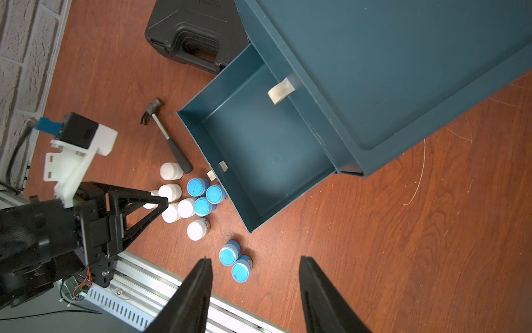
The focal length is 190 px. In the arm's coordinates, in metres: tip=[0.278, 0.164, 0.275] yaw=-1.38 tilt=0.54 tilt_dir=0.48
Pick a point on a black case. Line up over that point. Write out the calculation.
Black case: at (194, 31)
Spot straight below the gripper: (281, 204)
Gap right in the image ~ -0.152 m
Gap up in the image ~ 0.282 m
Image right, in the arm's axes = (cos(yaw), sin(yaw)) = (cos(-1.38), sin(-1.38)) = (0.190, -0.982)
Image up, in the arm's axes = (-sin(yaw), cos(yaw)) = (0.982, 0.190)
Move = gap right * image right + gap up * image up = -0.152 * (0.190, -0.982) + 0.282 * (0.982, 0.190) = (0.248, 0.203) m
Goal = tip + move = (0.278, 0.164) + (0.248, 0.203) = (0.526, 0.367) m
Distance to move = sqrt(0.248**2 + 0.203**2) = 0.320 m
Lined up before moving (within 0.02 m)? 0.320 >= 0.02, so no
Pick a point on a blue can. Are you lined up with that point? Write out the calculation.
Blue can: at (230, 252)
Spot straight below the gripper: (281, 204)
Gap right in the image ~ -0.094 m
Gap up in the image ~ -0.088 m
Image right, in the arm's axes = (cos(yaw), sin(yaw)) = (cos(-1.38), sin(-1.38)) = (0.190, -0.982)
Image up, in the arm's axes = (-sin(yaw), cos(yaw)) = (0.982, 0.190)
Move = gap right * image right + gap up * image up = -0.094 * (0.190, -0.982) + (-0.088) * (0.982, 0.190) = (-0.104, 0.076) m
Goal = tip + move = (0.278, 0.164) + (-0.104, 0.076) = (0.174, 0.240) m
Distance to move = sqrt((-0.104)**2 + 0.076**2) = 0.129 m
Lined up (within 0.02 m)? 0.129 >= 0.02, so no
